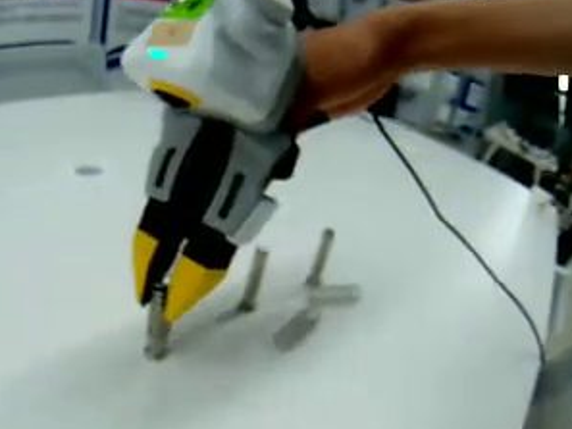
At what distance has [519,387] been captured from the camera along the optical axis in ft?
1.110

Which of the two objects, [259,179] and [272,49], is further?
[259,179]

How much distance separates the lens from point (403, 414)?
272 millimetres

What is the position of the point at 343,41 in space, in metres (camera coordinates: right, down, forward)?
(0.038, -0.102, 0.225)

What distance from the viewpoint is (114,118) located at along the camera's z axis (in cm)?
81.4

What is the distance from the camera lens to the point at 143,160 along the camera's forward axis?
597 mm

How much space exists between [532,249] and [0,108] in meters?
1.245

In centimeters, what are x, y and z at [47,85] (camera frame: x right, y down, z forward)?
(-61.5, -38.2, 93.8)

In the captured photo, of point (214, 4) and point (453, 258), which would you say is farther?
point (453, 258)

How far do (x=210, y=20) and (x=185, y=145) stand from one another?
0.086 meters

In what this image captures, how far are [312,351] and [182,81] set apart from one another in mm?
228

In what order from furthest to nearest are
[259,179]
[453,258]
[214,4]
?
[453,258], [259,179], [214,4]

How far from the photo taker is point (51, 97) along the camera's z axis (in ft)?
3.101

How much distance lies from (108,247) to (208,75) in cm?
26.0

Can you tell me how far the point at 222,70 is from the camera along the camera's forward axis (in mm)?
166

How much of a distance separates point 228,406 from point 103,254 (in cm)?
19.6

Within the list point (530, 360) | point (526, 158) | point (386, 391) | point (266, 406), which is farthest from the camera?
point (526, 158)

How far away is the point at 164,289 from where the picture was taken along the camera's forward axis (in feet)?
0.788

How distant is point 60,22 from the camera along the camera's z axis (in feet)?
5.826

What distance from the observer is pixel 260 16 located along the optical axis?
0.157 metres

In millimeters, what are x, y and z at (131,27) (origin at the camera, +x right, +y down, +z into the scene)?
(-827, -1146, 2128)

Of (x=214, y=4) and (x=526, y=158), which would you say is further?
(x=526, y=158)
